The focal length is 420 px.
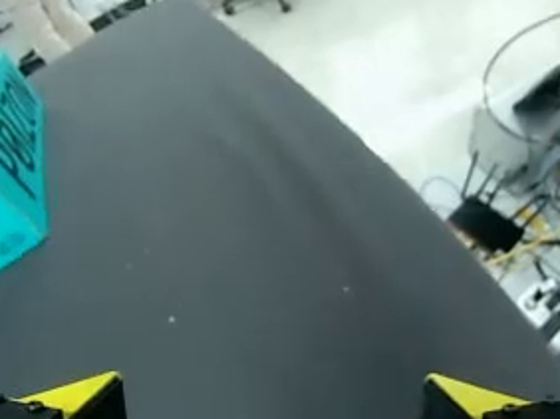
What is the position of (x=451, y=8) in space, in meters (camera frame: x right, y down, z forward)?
(0.963, -1.131, 2.024)

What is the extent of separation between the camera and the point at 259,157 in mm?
484

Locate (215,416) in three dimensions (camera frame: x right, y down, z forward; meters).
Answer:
(-0.054, 0.173, 0.318)

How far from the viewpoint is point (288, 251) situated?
15.75 inches

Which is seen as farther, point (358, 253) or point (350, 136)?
point (350, 136)

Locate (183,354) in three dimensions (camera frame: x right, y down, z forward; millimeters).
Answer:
(-88, 132, 359)

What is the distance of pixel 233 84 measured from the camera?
59.3cm

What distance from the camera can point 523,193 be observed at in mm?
1044

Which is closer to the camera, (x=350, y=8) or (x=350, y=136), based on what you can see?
(x=350, y=136)

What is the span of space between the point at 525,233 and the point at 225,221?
91.6cm

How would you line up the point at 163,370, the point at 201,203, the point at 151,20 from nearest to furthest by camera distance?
the point at 163,370, the point at 201,203, the point at 151,20

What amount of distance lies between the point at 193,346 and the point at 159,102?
0.400 meters

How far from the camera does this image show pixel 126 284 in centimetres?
42.1

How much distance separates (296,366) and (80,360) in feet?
0.738

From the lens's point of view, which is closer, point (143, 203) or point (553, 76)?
point (143, 203)

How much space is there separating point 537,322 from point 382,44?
5.002 ft

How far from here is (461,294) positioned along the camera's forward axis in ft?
1.086

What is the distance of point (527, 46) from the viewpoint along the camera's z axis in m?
1.716

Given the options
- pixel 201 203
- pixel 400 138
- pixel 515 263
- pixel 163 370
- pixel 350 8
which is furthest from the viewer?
pixel 350 8

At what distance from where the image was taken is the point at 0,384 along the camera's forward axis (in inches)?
14.79

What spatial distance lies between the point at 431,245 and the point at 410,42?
181.0cm

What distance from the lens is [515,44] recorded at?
1742 millimetres

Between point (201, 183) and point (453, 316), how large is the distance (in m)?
0.310
